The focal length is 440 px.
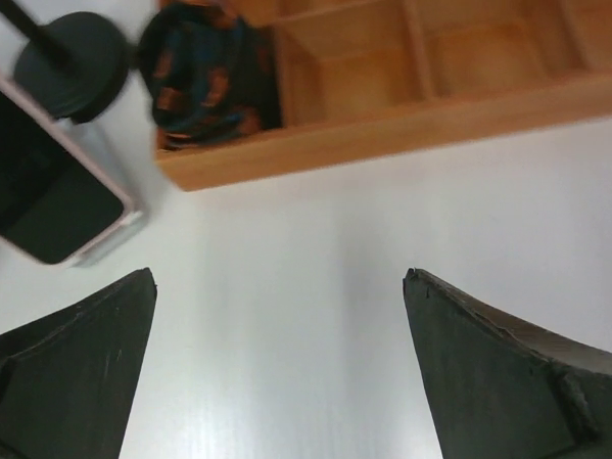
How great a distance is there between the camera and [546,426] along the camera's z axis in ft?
0.236

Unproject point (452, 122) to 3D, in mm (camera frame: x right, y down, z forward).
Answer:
(86, -63, 265)

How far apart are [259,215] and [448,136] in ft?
0.434

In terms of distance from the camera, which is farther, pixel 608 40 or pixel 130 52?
pixel 130 52

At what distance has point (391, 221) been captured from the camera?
0.937ft

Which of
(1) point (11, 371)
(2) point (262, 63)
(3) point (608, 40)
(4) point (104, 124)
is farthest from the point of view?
(4) point (104, 124)

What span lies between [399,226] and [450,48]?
0.438 ft

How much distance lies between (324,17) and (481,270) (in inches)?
7.36

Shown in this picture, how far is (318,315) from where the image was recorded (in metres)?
0.275

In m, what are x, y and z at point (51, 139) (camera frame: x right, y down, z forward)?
(-0.143, -0.051, 0.240)

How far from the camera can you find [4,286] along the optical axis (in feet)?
1.043

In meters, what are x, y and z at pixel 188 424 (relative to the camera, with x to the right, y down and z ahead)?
(-0.072, 0.120, 0.266)

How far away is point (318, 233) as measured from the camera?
29.1cm

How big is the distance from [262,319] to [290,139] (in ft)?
0.371

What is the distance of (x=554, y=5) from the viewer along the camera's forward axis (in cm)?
28.0

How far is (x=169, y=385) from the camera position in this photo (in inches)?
10.84

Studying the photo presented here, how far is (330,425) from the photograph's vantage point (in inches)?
10.01

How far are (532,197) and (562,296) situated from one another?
61 millimetres

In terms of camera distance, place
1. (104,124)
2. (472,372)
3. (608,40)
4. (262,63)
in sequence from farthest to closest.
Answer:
(104,124) > (608,40) > (262,63) > (472,372)

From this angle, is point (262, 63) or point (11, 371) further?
point (262, 63)

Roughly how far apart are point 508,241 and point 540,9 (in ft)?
0.509

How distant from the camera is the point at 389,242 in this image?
281 mm

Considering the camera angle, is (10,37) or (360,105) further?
(10,37)
